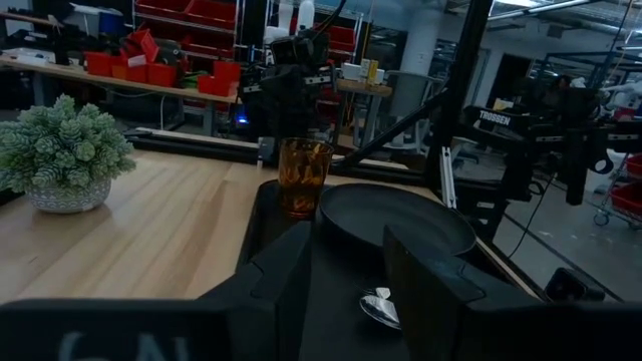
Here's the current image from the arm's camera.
Which lies at the greater depth: pixel (491, 62) or pixel (480, 40)?

From the camera's viewpoint, the farther of pixel (491, 62) and pixel (480, 40) is pixel (491, 62).

How far away does pixel (240, 284) sit from the point where this was shot, in millimeters?

Pixel (240, 284) lies at roughly 64 millimeters from the camera.

Tell me if pixel (433, 189) is nearer to the camera than 300 millimeters.

No.

